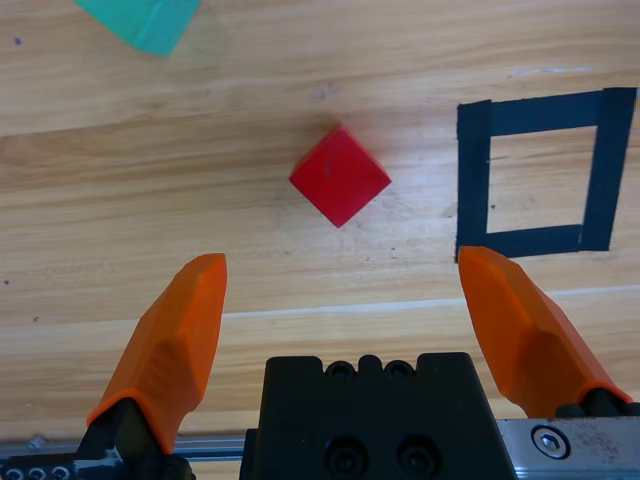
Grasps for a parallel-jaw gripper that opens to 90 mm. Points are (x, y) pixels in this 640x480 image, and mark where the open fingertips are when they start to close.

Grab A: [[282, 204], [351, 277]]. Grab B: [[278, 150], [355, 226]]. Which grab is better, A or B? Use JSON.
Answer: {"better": "B", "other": "misses"}

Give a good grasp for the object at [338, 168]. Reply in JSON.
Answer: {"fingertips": [[302, 204], [377, 133]]}

